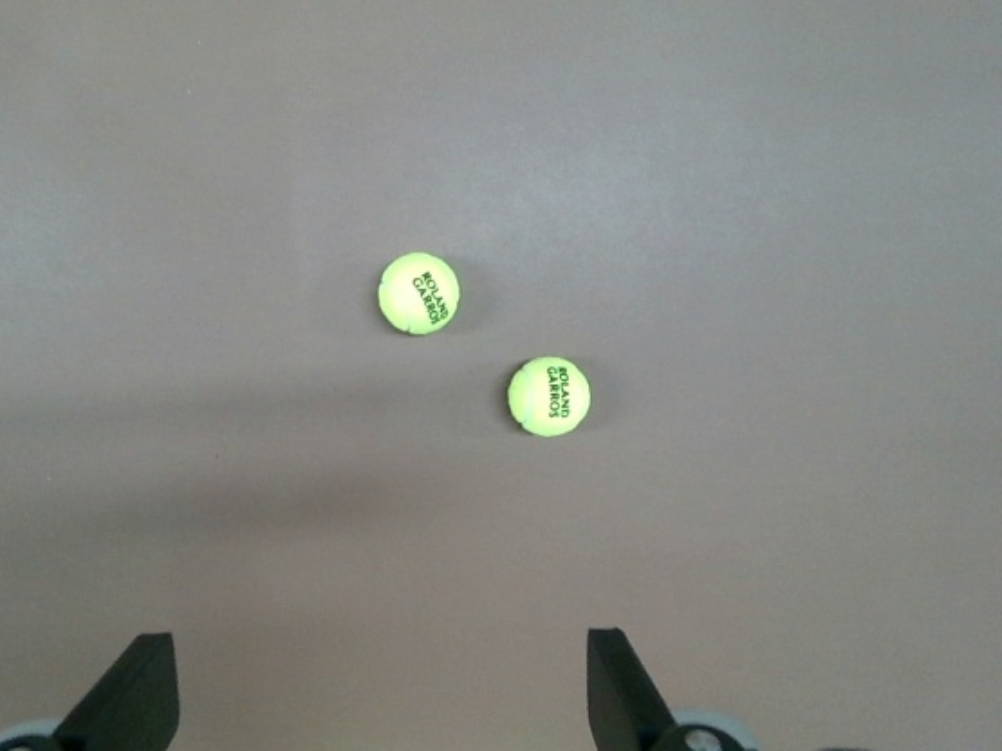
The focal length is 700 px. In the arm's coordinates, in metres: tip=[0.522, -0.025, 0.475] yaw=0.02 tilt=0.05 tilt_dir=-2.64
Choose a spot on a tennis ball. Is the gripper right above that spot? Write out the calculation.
Tennis ball: at (417, 295)
Where the gripper would land: (436, 380)
Gap right in the picture ≈ -0.013 m
Gap up in the picture ≈ 0.078 m
Picture right, in the arm's axes = (cos(yaw), sin(yaw)) = (cos(0.02), sin(0.02)) = (1.000, 0.020)
Picture up, in the arm's axes = (-sin(yaw), cos(yaw)) = (-0.020, 1.000)
Move = gap right · picture right + gap up · picture up = -0.013 · (1.000, 0.020) + 0.078 · (-0.020, 1.000) = (-0.015, 0.078) m
New position = tip + move = (0.522, -0.025) + (-0.015, 0.078) = (0.507, 0.053) m
Length of the move = √((-0.015)² + 0.078²) = 0.079 m
Lined up (within 0.02 m)? 0.079 ≥ 0.02, so no
